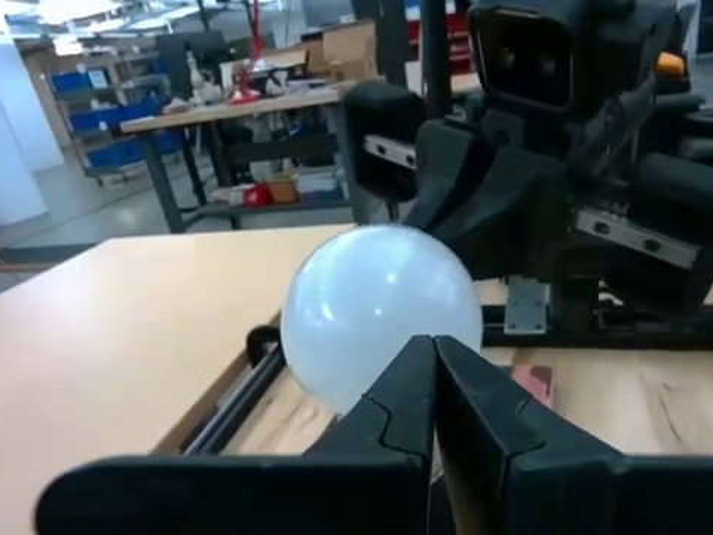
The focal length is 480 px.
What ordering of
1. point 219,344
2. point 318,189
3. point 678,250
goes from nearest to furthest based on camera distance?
point 678,250 → point 219,344 → point 318,189

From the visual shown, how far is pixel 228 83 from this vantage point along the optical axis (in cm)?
265.1

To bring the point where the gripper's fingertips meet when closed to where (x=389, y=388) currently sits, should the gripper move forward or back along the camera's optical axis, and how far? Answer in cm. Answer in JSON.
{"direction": "back", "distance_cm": 3.3}

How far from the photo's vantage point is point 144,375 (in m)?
0.671

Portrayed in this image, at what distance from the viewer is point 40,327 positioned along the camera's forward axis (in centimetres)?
89.2

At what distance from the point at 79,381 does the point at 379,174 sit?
614mm

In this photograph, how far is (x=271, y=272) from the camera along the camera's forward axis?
934 mm

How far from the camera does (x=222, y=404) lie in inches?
23.76

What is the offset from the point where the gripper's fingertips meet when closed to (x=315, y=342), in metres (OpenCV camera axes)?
(-0.028, 0.000, 0.020)

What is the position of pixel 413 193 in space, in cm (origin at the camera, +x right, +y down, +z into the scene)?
(3.3, -4.2, 27.3)

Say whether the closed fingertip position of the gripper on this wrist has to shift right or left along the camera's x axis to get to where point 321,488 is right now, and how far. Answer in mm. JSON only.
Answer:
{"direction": "left", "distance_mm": 20}

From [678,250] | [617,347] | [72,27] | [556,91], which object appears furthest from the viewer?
[72,27]

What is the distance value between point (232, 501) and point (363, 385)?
9.2 cm

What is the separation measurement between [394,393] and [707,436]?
0.470 m

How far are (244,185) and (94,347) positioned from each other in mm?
2545

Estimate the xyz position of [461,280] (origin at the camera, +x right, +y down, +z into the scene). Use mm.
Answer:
(29, 4, 133)

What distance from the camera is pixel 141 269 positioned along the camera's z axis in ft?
3.572

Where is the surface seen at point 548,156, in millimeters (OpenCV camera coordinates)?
(78, -45, 190)

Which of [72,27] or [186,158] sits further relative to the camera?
[72,27]

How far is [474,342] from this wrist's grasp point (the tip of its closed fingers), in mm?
28

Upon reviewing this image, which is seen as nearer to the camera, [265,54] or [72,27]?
[265,54]

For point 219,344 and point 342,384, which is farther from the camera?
point 219,344

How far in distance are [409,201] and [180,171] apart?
3.603 metres

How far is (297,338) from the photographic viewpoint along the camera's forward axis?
13.2 centimetres

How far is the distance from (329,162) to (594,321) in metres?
2.510

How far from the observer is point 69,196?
525.0cm

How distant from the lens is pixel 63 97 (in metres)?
5.389
